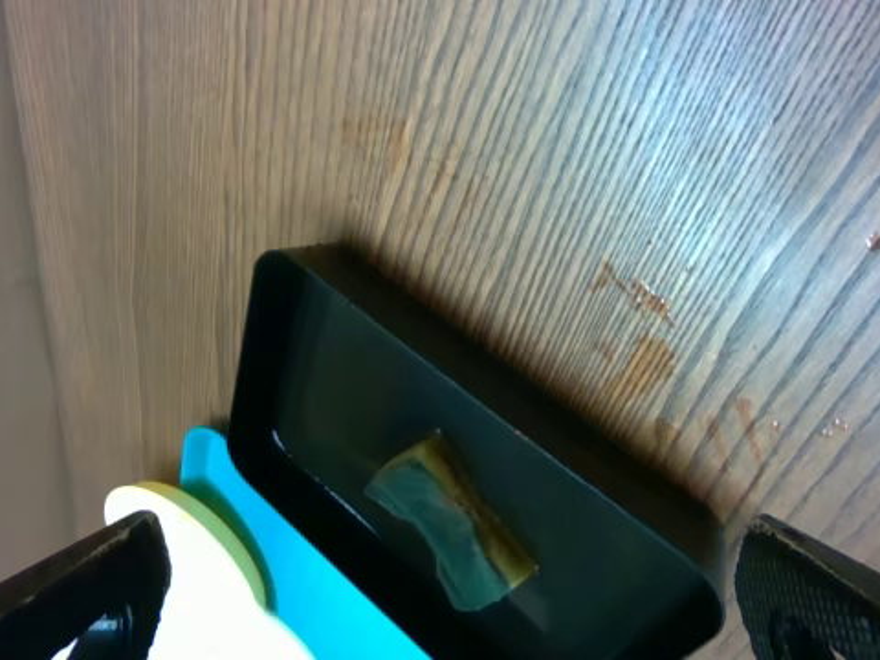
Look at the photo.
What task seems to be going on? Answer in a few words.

Possibly cleaning or tidying up

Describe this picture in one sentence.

A black rectangular container holding a green and yellow sponge-like piece sits on a wet wooden surface, beside a bright blue item and a pale round one, with dark gripper fingers at the edges.

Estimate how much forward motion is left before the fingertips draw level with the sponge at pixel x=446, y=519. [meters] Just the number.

0.18

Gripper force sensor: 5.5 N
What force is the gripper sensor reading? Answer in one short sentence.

The gripper force sensor reads 5.5 N.

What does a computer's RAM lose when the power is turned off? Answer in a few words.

The data stored in it

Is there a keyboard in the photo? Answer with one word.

No

